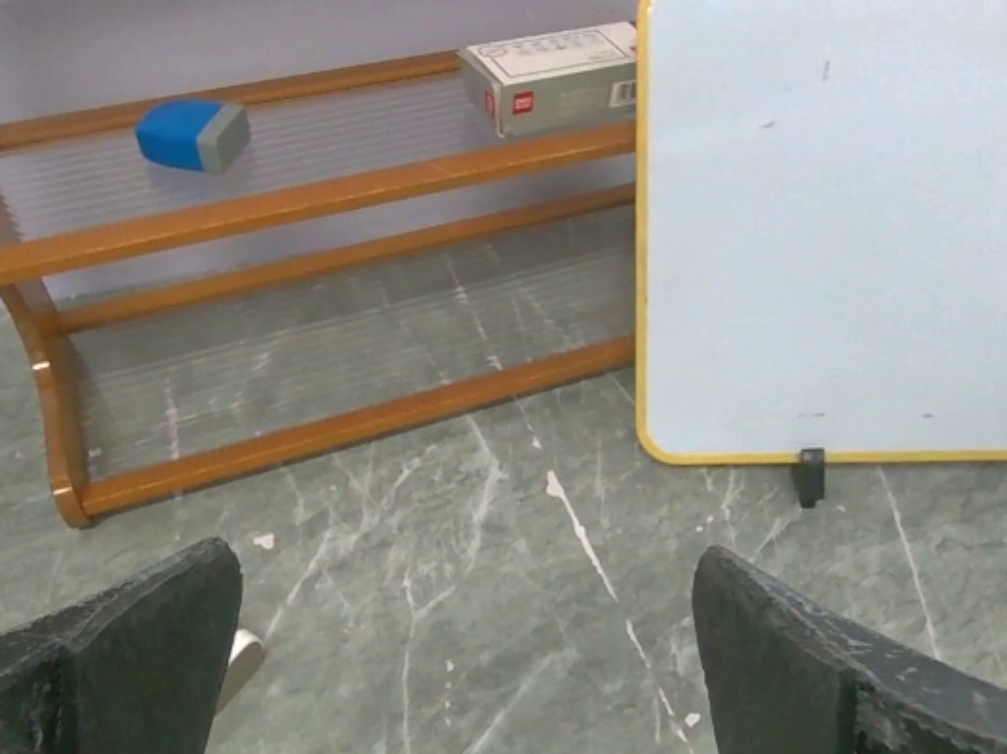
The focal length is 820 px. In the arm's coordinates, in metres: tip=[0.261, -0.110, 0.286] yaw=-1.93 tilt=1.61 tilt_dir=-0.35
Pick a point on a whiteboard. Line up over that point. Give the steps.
Whiteboard: at (916, 160)
Spot straight below the gripper: below the image
Offset right in the image ≈ 0.241 m
Offset up in the image ≈ 0.348 m
Image right, in the arm's axes = (cos(yaw), sin(yaw)) = (cos(-1.93), sin(-1.93)) = (-0.352, -0.936)
Image up, in the arm's axes = (-sin(yaw), cos(yaw)) = (0.936, -0.352)
Move = offset right × image right + offset up × image up = 0.241 × (-0.352, -0.936) + 0.348 × (0.936, -0.352) = (0.241, -0.348) m
New position = tip + move = (0.261, -0.110) + (0.241, -0.348) = (0.502, -0.458) m
Length of the move = √(0.241² + (-0.348)²) = 0.423 m
Lined up to begin with (within 0.02 m)? 0.423 ≥ 0.02, so no
